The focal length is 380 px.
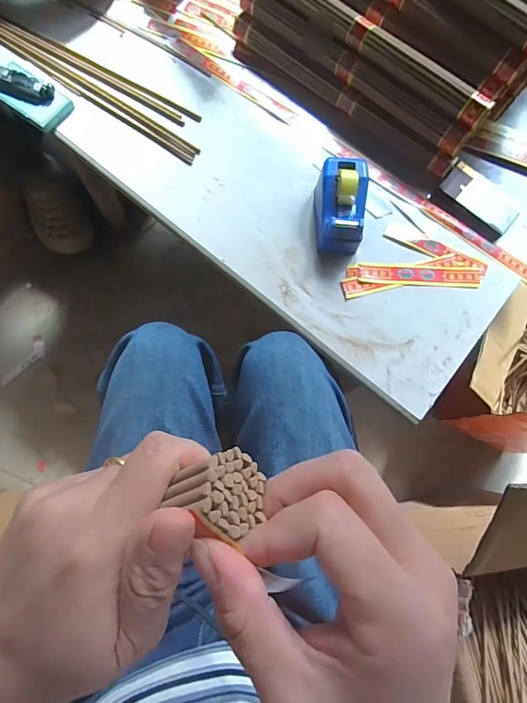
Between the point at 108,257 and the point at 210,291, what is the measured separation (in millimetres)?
268

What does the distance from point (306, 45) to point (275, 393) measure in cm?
44.9

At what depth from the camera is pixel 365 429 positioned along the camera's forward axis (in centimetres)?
86.8

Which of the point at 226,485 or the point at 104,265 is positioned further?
the point at 104,265

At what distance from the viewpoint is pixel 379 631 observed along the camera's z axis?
0.109m

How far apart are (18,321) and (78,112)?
1.776ft

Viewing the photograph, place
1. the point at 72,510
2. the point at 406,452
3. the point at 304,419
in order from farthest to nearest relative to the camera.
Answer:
the point at 406,452 > the point at 304,419 > the point at 72,510

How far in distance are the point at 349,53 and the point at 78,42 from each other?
1.210 ft

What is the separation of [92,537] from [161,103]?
552 mm

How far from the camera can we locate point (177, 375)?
16.13 inches

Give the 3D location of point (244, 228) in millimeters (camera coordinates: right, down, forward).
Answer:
(-24, -153, 469)

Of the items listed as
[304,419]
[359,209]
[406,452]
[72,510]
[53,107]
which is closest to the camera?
[72,510]

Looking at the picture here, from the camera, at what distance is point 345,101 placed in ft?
1.613

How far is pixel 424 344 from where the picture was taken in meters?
0.443

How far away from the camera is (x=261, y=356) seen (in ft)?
1.392

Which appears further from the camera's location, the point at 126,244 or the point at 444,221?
the point at 126,244

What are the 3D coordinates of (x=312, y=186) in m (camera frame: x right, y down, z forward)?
(0.063, -0.211, 0.480)

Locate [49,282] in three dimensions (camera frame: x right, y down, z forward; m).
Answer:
(-0.502, -0.163, 0.883)

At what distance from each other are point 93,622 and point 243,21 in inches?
25.70

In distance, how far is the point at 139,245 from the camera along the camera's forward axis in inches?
34.48

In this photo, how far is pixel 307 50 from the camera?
1.603 ft

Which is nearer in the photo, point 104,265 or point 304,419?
point 304,419

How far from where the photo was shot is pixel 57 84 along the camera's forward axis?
0.491 meters
